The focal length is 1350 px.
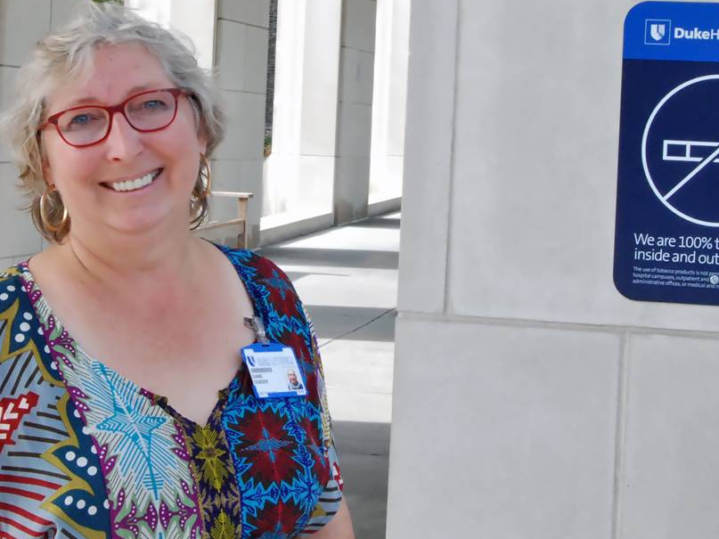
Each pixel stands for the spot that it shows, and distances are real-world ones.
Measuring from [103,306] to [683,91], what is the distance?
1.06 metres

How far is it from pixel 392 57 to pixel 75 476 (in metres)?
24.4

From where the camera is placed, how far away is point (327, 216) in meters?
20.4

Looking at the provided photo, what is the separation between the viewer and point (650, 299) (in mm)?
2139

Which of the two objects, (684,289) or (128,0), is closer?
(684,289)

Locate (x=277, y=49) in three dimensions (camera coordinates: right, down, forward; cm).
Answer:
(-123, -329, 2013)

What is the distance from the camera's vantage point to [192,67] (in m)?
2.52

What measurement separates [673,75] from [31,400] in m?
1.16

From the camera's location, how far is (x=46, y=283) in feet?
7.77

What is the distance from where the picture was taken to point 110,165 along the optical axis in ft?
7.86

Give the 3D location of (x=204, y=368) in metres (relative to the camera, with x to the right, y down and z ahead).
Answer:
(-0.28, 0.18, 2.43)

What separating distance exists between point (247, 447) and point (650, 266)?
76 cm

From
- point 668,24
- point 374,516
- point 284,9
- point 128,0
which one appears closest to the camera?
point 668,24

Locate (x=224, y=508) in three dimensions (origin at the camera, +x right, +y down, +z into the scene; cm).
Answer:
(-23, 41, 230)

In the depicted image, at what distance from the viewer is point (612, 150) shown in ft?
7.03

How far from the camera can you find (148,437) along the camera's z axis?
2264mm

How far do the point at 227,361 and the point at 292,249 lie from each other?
14.8 meters

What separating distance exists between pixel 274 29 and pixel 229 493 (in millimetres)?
35298

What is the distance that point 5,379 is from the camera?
86.6 inches

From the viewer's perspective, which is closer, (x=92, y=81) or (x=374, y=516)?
(x=92, y=81)

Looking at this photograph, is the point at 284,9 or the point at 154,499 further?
the point at 284,9

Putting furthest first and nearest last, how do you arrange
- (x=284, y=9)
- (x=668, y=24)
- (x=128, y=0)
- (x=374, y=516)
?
(x=284, y=9), (x=128, y=0), (x=374, y=516), (x=668, y=24)

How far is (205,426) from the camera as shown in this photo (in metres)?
2.34
